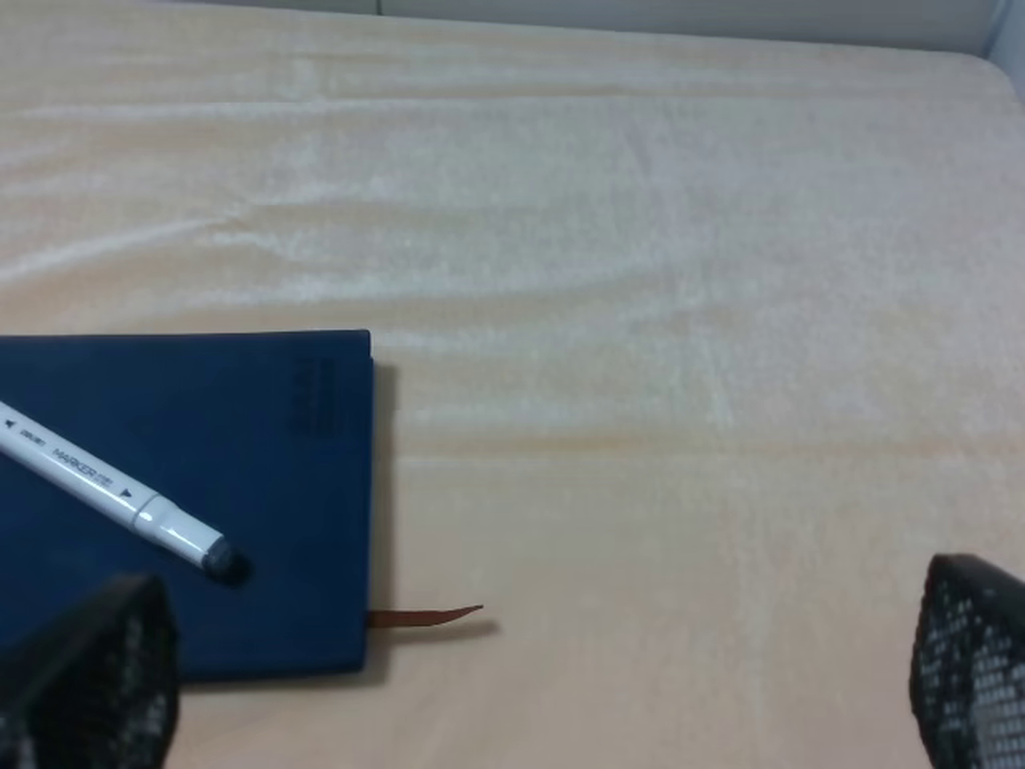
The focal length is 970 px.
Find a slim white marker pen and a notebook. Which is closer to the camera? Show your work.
Slim white marker pen: at (130, 503), depth ~ 36.4 cm
Notebook: at (247, 428), depth ~ 40.8 cm
Comparison: 36.4 < 40.8
Answer: slim white marker pen
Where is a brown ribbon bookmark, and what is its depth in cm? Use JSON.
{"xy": [378, 620], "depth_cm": 36.8}
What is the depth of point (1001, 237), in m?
0.537
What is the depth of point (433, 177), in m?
0.541
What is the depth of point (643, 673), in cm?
36.9
